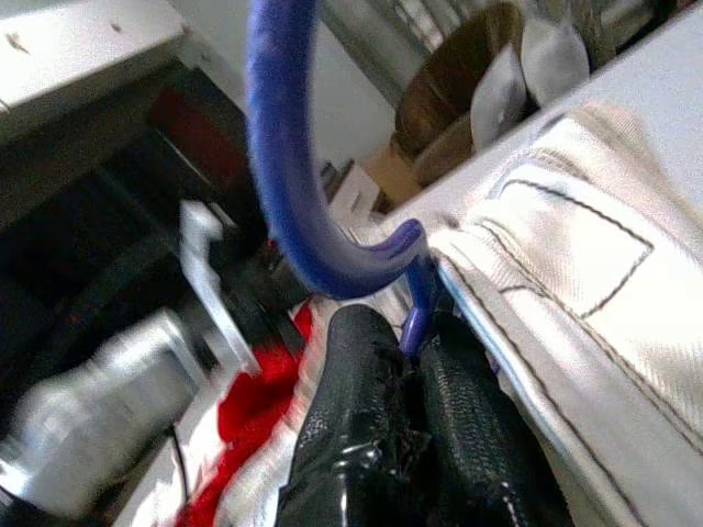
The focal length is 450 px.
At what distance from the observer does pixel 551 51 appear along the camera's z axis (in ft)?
3.037

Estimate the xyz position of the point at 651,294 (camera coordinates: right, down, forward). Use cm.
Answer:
(5.7, 0.7, 8.2)

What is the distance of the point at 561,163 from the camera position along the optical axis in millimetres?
107

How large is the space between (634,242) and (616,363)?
0.089 ft

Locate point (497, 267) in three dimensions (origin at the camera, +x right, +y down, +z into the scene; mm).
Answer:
(32, 2, 94)

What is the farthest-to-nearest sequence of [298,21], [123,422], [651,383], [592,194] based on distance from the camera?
[123,422], [592,194], [651,383], [298,21]

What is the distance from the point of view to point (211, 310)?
263mm

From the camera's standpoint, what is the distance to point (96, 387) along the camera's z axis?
278 millimetres

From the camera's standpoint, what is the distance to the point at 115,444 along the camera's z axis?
0.279 m

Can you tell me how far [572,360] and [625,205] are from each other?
41 mm

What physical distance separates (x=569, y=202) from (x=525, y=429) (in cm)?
6.0

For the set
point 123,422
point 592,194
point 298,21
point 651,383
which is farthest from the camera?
point 123,422

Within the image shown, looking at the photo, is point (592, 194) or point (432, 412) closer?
point (432, 412)

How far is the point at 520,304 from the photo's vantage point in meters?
0.085

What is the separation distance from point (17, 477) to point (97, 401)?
5.8 cm

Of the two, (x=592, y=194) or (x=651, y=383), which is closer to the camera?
(x=651, y=383)

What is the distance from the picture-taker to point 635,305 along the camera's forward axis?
84mm

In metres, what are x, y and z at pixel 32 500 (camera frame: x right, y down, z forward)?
(-0.188, 0.142, 0.261)

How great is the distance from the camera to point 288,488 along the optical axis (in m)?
0.062

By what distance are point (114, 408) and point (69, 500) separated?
0.058 m

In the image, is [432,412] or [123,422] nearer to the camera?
[432,412]

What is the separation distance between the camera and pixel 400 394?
6.4 cm
